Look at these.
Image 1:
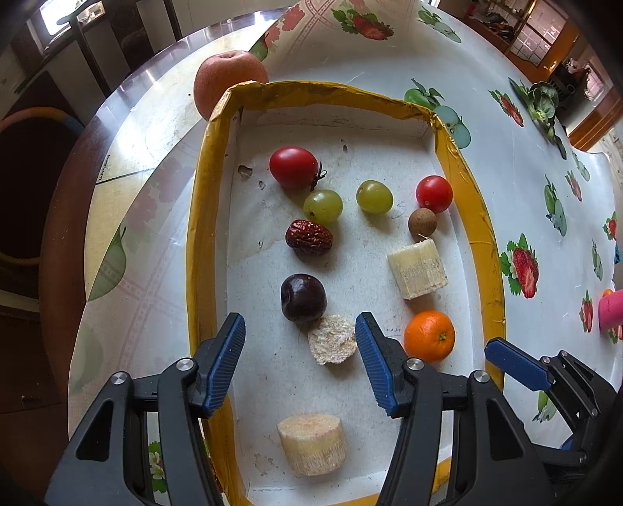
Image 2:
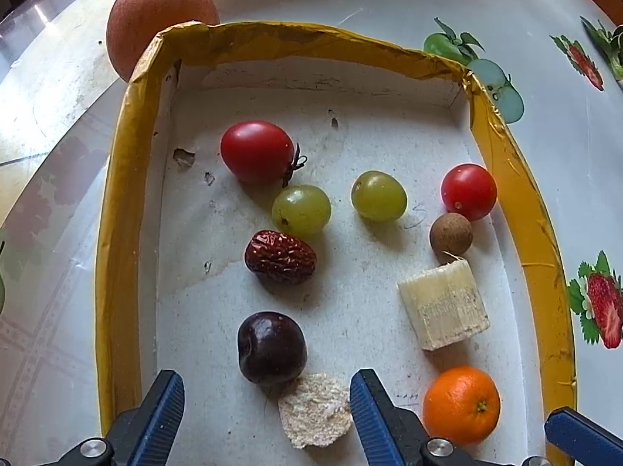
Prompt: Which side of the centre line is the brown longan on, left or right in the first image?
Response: Right.

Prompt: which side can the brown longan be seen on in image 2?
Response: Right.

